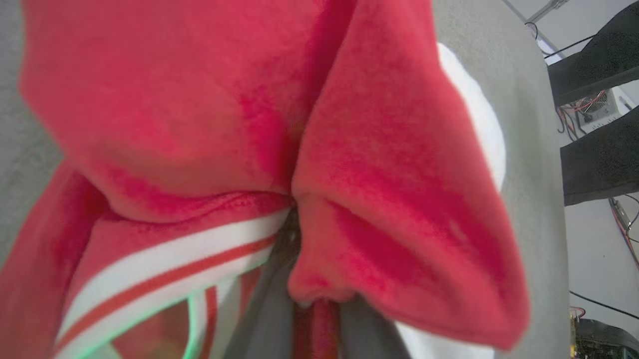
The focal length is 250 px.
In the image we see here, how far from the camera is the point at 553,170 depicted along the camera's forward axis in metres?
0.208

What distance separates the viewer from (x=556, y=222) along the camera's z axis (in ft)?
0.613

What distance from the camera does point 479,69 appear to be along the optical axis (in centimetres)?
20.1

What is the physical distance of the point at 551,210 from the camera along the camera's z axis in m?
0.190

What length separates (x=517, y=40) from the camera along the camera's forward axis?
0.841 feet
